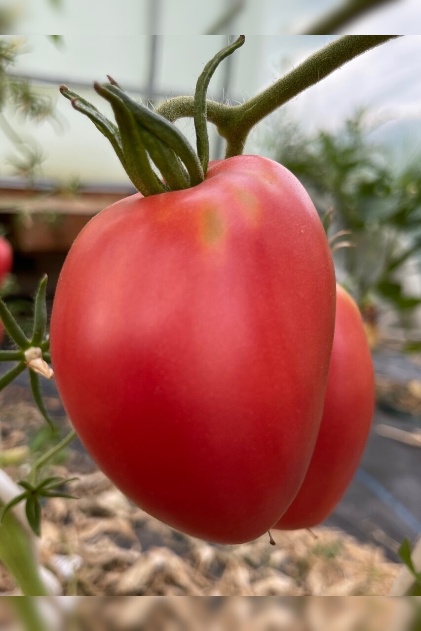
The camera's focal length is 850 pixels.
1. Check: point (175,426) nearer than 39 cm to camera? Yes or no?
yes
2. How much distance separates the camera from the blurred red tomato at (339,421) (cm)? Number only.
26.3
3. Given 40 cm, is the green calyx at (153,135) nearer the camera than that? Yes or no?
yes
